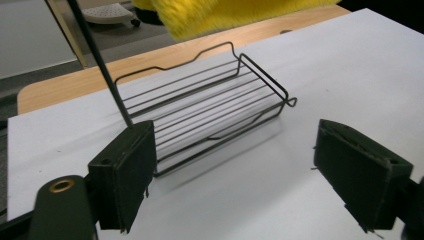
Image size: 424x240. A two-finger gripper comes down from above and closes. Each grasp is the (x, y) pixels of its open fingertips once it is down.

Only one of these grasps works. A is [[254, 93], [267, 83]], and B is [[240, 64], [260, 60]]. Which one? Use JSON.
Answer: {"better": "A", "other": "finger_hits_object"}

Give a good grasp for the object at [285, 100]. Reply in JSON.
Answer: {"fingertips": [[252, 88], [264, 82]]}

